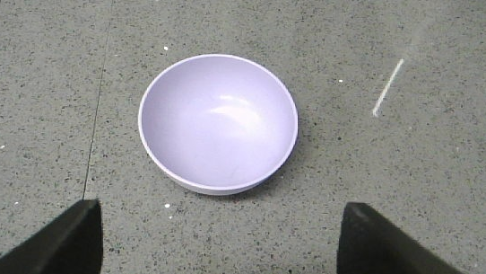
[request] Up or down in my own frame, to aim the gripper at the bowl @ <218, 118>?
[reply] down
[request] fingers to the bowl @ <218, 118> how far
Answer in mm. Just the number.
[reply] 300
